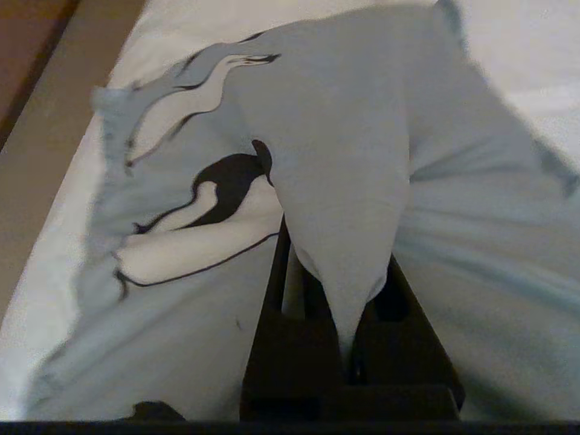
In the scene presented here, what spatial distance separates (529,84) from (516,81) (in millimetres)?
21

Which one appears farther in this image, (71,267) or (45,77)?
(45,77)

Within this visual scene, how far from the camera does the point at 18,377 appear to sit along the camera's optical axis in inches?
18.68

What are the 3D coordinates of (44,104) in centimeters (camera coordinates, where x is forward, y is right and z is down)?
(148.1, -91.5, -42.0)

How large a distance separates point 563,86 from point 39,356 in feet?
2.619

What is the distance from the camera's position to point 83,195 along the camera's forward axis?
59.6cm

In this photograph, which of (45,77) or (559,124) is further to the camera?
(45,77)

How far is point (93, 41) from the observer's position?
1.616 metres

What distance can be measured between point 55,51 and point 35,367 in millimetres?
1510

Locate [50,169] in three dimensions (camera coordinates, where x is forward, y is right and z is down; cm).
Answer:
(134.3, -81.0, -16.2)

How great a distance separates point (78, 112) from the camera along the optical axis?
145.0 cm

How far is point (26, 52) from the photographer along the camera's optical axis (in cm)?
142.0

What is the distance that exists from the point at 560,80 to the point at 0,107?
158.4cm

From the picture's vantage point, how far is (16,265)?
119.0 cm

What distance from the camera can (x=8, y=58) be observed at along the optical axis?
4.425 ft

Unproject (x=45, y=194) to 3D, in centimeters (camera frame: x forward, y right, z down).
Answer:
(129.9, -79.9, -7.6)

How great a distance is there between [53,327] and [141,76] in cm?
44.1

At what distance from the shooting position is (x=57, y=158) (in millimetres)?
1362

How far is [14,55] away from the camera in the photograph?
1.369 m

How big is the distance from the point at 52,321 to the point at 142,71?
44.9 cm

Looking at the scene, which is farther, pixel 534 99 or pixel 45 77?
pixel 45 77
